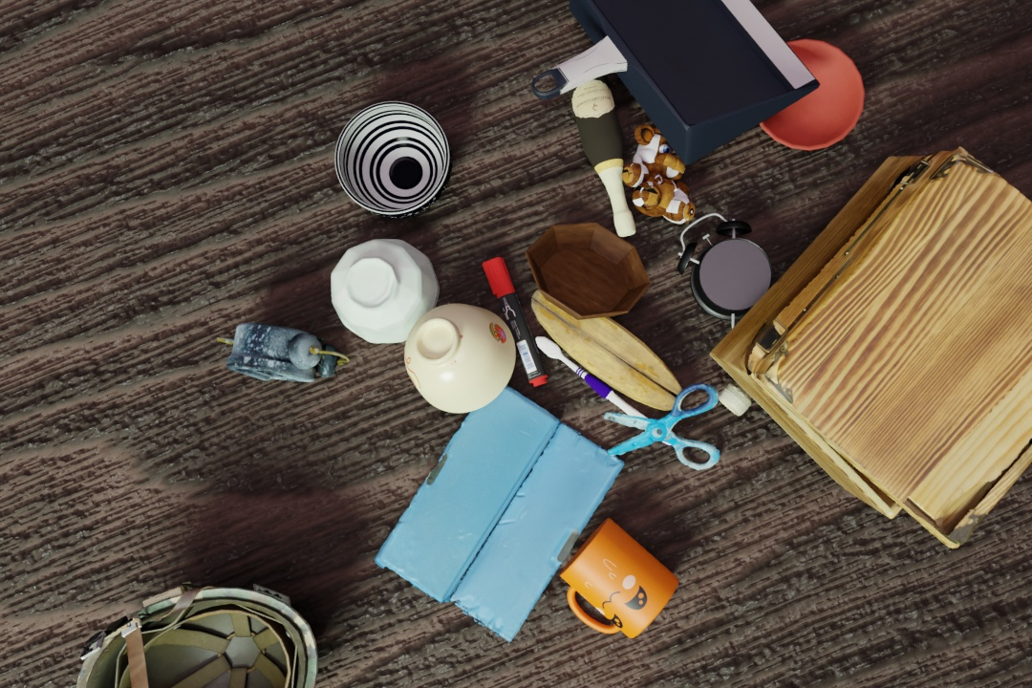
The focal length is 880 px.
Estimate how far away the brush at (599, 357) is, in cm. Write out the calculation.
Edge pixels: (532, 297), (675, 397)
Physical span parallel to the image plane: about 18.6 cm
Span in pixels = sqrt((675 - 532)^2 + (397 - 297)^2) = 174 px
Distance = focal length * physical span / span in pixels = 880 * 18.6 / 174 = 94.1 cm
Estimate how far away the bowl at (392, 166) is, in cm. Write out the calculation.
Edge pixels: (334, 158), (451, 158)
Physical span parallel to the image plane: about 12.6 cm
Span in pixels = 451 - 334 = 117 px
Distance = focal length * physical span / span in pixels = 880 * 12.6 / 117 = 94.8 cm
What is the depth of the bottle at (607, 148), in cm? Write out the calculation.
Edge pixels: (586, 82), (632, 235)
Physical span parallel to the image plane: about 17.3 cm
Span in pixels = sqrt((632 - 586)^2 + (235 - 82)^2) = 160 px
Distance = focal length * physical span / span in pixels = 880 * 17.3 / 160 = 95.2 cm
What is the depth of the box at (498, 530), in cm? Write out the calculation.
Edge pixels: (555, 417), (435, 599)
Physical span parallel to the image plane: about 23.2 cm
Span in pixels = sqrt((555 - 435)^2 + (599 - 417)^2) = 218 px
Distance = focal length * physical span / span in pixels = 880 * 23.2 / 218 = 93.7 cm
